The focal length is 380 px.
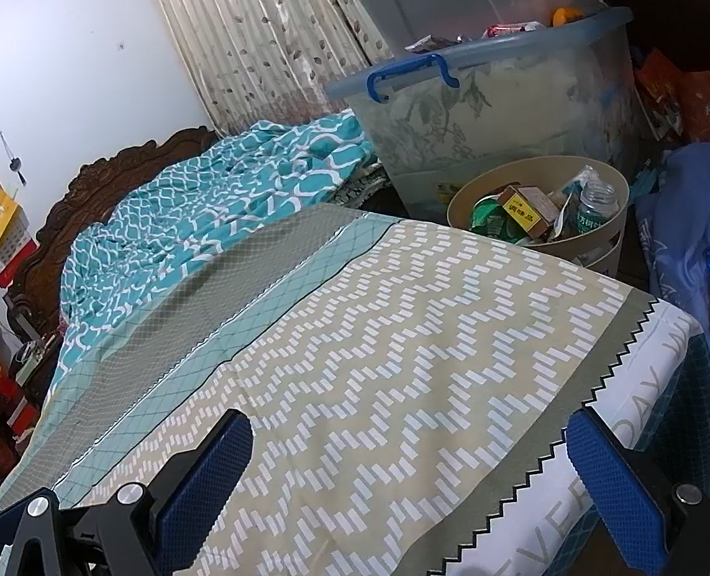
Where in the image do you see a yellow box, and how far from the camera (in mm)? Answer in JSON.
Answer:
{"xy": [517, 208], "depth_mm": 364}

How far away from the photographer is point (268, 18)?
4.651 ft

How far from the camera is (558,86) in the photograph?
0.376 meters

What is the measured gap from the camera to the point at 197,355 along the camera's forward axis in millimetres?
418

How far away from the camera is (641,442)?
0.489 feet

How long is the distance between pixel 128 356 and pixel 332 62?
138.3cm

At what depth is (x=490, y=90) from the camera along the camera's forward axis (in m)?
0.434

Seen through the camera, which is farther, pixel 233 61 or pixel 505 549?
pixel 233 61

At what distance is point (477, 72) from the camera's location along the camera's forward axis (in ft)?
1.402

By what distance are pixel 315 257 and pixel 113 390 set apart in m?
0.366

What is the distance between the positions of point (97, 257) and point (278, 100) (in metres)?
1.242

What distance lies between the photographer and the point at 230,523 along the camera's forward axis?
209mm

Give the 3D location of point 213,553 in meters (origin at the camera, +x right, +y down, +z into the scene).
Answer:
(-0.099, 0.168, 0.194)

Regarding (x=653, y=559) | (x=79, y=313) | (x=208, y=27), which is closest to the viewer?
(x=653, y=559)

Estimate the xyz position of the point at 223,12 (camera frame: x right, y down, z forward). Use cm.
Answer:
(-74.6, -145.1, 155.4)

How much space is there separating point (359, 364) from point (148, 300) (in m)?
0.576

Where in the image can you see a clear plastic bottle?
(595, 203)

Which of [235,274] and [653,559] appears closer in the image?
[653,559]

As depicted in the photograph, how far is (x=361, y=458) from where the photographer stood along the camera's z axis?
0.214 meters
